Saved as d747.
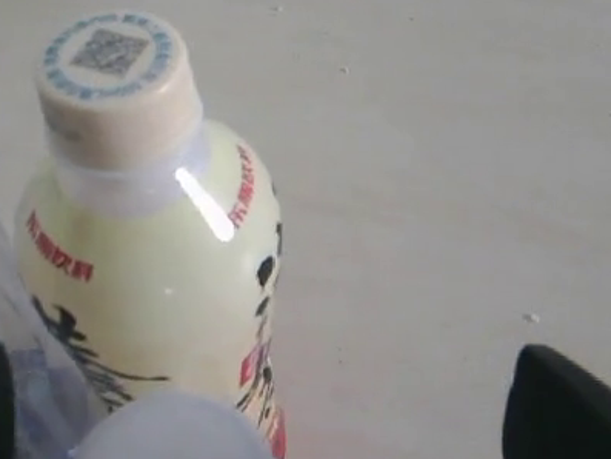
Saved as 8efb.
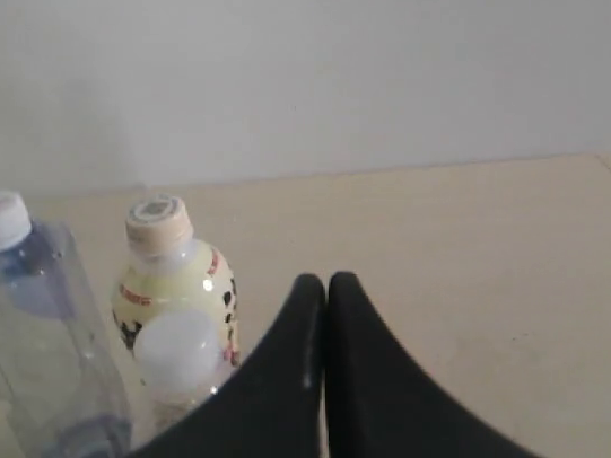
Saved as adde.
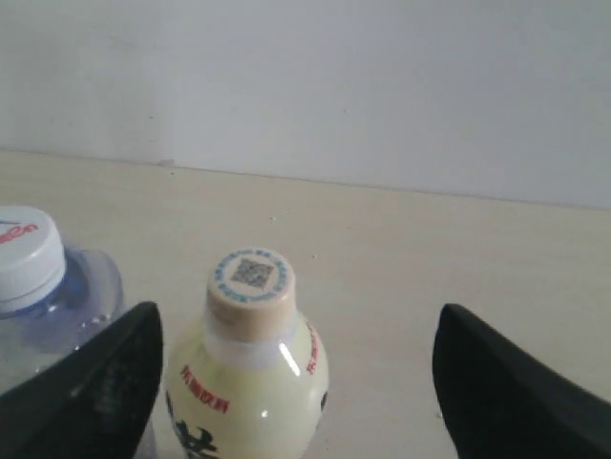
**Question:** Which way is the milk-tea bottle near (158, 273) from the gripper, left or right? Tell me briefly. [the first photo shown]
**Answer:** Left for the milk-tea bottle near (158, 273).

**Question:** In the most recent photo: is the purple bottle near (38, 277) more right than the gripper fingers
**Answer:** No.

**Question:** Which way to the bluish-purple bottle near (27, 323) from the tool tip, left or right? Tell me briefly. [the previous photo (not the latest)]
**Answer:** left

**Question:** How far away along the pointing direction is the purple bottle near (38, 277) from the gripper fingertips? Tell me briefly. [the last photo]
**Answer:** The purple bottle near (38, 277): 0.027 m.

